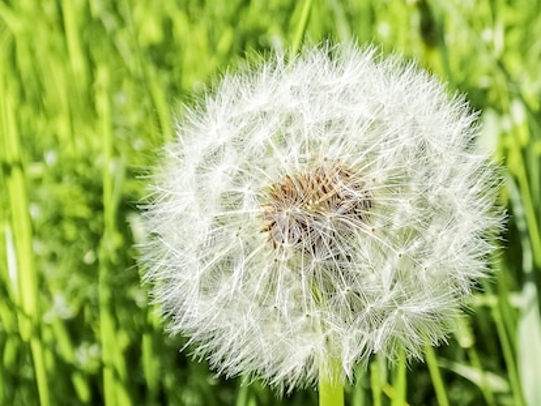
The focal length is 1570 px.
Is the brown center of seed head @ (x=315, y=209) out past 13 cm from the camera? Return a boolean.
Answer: true
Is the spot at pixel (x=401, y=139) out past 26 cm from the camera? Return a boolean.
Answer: false
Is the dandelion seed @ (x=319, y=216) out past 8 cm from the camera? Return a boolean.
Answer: true
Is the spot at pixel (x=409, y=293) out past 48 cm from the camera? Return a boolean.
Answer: false
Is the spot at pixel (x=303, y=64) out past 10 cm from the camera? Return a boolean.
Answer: true
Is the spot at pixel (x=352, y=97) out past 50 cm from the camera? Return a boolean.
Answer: false
